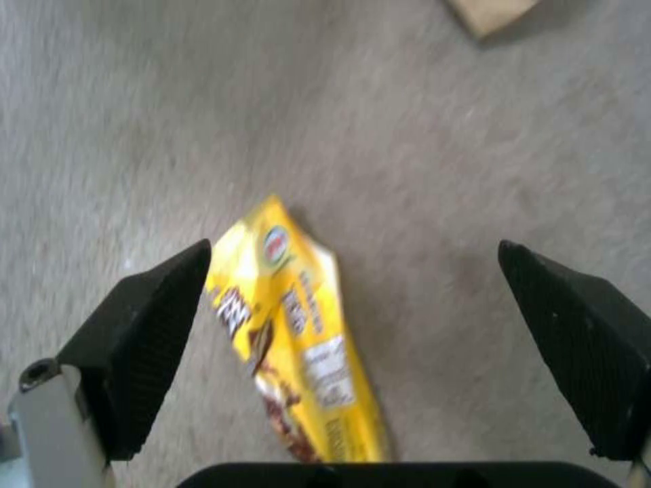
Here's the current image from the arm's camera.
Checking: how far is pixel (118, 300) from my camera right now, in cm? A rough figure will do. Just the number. 9
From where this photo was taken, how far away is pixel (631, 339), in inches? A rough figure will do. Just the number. 3
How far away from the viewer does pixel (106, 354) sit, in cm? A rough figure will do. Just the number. 7
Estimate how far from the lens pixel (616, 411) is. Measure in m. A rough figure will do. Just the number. 0.07
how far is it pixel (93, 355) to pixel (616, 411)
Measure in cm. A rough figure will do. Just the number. 12
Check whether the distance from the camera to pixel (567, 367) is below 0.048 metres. No
